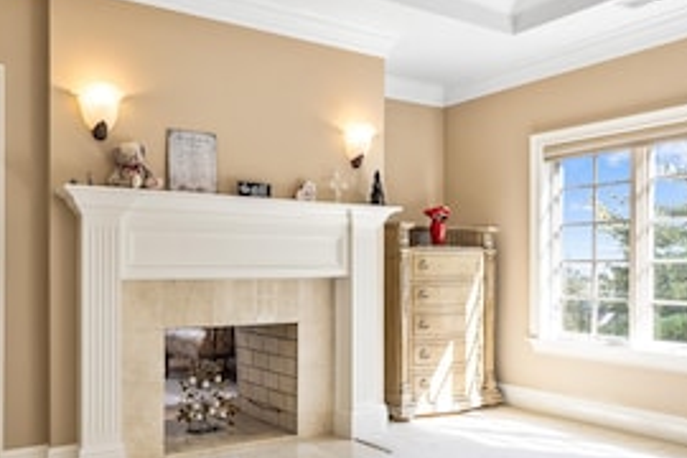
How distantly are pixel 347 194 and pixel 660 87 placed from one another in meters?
2.12

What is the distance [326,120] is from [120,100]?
141 centimetres

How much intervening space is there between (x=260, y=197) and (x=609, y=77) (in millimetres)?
2600

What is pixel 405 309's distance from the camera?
5103 millimetres

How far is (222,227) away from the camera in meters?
4.10

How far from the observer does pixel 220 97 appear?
4233 mm

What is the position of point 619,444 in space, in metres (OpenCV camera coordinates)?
(1.72, 1.37, 4.48)

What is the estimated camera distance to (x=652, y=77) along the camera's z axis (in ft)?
15.8

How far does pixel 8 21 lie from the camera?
11.9 feet

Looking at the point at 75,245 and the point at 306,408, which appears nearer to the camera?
the point at 75,245

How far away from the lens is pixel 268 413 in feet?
16.1

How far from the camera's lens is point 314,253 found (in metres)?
4.49

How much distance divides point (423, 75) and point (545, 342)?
7.69 ft

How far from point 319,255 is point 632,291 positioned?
7.19 feet

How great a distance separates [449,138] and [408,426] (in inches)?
103

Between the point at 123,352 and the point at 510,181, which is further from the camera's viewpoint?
the point at 510,181

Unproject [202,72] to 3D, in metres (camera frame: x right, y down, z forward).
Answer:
(-0.85, -0.91, 4.16)

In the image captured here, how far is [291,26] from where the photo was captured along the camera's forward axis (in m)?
4.52

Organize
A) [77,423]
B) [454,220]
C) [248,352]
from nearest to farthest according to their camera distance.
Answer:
1. [77,423]
2. [248,352]
3. [454,220]

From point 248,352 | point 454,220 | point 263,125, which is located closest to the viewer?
point 263,125

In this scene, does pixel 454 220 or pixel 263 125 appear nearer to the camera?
pixel 263 125

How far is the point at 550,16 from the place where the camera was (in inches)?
183

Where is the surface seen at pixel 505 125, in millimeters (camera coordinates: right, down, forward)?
(1266, -803, 5784)
